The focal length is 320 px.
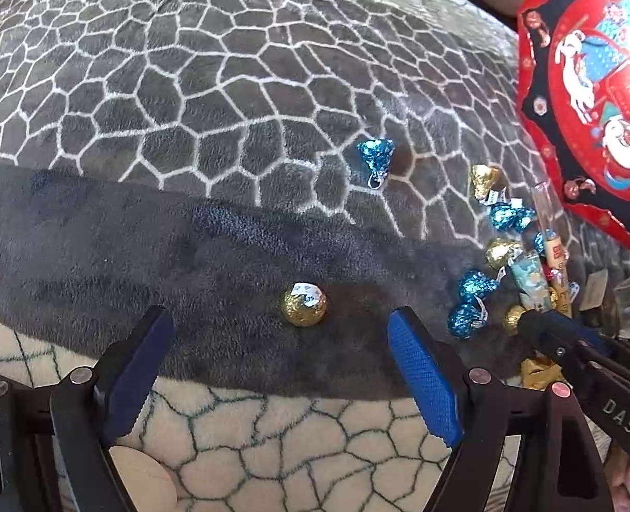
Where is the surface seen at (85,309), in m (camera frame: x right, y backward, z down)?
(-0.110, -0.124, 0.029)

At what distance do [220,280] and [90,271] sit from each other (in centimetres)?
6.8

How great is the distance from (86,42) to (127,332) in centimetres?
21.0

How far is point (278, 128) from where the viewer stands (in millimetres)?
172

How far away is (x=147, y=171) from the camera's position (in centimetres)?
14.7

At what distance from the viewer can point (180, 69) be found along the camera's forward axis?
0.536 ft

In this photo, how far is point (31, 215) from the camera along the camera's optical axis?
4.80 inches

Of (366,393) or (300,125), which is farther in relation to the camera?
(300,125)

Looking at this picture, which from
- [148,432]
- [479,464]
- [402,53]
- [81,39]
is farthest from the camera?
[402,53]

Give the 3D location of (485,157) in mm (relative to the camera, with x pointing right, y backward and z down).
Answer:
(137, -217, -74)

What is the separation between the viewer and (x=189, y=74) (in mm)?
165

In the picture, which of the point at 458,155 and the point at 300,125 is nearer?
the point at 300,125

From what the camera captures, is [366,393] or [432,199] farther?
[432,199]

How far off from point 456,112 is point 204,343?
0.240 m

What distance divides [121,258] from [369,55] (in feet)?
0.728

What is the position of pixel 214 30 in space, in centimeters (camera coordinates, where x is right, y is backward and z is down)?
(-6.8, -17.7, -16.0)

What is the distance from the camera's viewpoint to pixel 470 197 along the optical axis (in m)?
0.202

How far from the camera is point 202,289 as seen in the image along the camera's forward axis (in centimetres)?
14.4

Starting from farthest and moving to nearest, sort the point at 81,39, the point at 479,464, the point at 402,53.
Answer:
the point at 402,53
the point at 81,39
the point at 479,464

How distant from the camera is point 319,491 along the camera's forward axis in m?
0.136

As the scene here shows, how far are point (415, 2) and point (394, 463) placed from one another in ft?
1.340

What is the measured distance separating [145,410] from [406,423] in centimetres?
13.6

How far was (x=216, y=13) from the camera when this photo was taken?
18.2 cm
